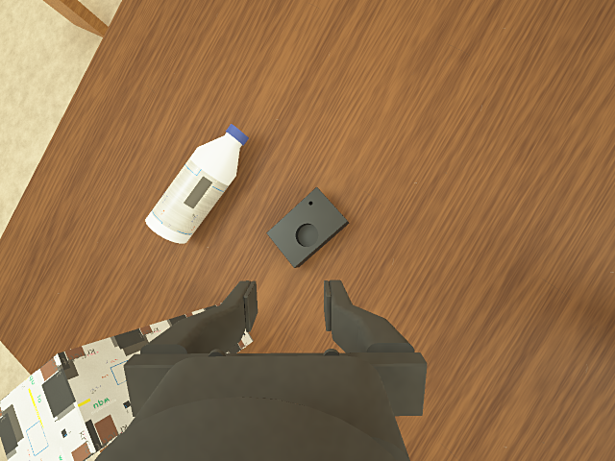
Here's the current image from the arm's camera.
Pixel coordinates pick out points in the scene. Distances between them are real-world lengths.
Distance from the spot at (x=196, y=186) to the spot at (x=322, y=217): 172 mm
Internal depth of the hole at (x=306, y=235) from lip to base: 11 mm
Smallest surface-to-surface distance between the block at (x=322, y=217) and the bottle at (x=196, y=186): 91 mm
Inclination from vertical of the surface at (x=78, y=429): 90 degrees
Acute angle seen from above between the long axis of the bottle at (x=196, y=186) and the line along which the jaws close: 50 degrees
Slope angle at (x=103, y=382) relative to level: 90 degrees
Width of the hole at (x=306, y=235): 30 mm
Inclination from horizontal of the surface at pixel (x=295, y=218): 0 degrees
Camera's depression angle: 75 degrees
